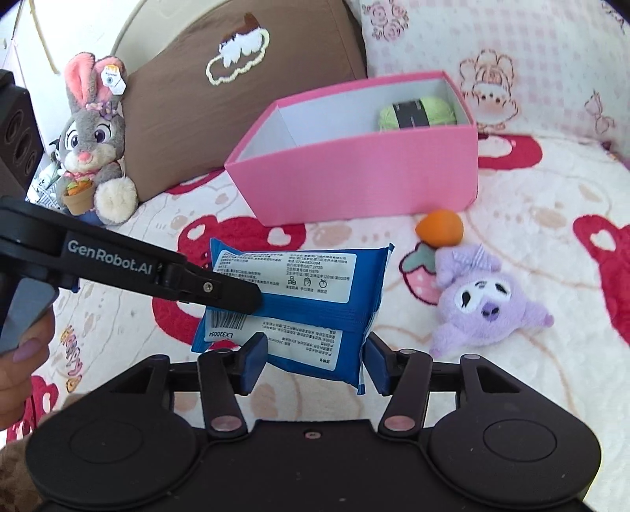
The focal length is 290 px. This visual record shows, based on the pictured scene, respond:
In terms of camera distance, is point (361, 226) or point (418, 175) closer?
point (418, 175)

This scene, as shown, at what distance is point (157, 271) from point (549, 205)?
0.379 meters

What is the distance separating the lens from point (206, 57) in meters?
0.429

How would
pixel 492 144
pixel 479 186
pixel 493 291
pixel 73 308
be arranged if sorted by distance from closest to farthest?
pixel 493 291 < pixel 479 186 < pixel 492 144 < pixel 73 308

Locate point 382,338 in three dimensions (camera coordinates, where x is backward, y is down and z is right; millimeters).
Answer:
(-245, 56, 61)

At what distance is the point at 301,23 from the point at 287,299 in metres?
0.453

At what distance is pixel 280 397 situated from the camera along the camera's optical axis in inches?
9.32

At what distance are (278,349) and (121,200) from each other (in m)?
0.648

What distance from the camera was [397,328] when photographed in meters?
0.245

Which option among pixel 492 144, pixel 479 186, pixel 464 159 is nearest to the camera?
pixel 464 159

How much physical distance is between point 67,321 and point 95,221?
0.967ft

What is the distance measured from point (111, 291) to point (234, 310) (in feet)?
1.442

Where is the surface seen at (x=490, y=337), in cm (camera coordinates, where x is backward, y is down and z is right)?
(-18.9, 4.9, 13.6)

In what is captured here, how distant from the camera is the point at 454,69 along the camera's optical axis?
0.320m

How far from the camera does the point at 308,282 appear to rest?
0.151 m

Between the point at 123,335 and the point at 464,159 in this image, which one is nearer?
the point at 464,159

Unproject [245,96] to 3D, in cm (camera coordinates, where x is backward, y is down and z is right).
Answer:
(-44.2, -31.2, -11.7)

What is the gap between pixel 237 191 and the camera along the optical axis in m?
0.487

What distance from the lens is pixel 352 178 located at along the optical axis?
0.985 ft

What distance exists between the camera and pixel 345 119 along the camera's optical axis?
0.435 m

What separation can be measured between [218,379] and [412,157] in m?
0.266

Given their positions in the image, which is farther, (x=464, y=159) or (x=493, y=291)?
(x=464, y=159)

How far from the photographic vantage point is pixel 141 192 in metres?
0.618
